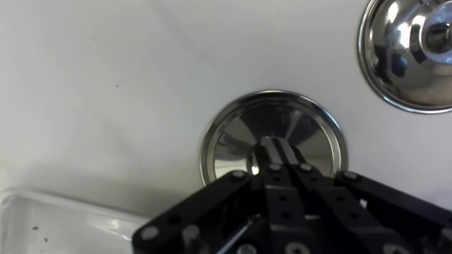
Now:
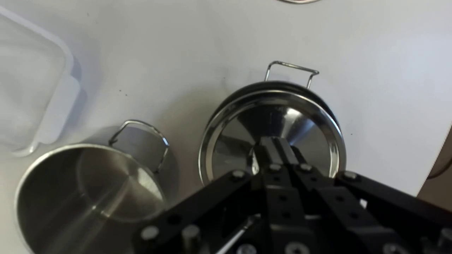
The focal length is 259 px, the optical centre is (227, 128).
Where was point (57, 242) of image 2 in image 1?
out of view
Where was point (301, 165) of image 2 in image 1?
on the gripper
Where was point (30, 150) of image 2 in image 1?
out of view
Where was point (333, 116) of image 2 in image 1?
moved
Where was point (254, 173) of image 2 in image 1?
moved
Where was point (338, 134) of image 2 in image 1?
moved
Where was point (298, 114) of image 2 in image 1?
moved
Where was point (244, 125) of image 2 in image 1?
moved
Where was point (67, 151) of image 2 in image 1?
out of view
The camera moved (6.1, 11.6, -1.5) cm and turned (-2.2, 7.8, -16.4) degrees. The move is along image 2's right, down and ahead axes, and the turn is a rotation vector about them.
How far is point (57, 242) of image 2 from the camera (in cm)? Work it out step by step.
Match in image 1: out of view, so can't triangulate
Depth: about 18.6 cm
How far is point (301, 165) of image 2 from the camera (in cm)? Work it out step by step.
Match in image 1: it moves with the camera, so can't triangulate
Depth: about 13.4 cm
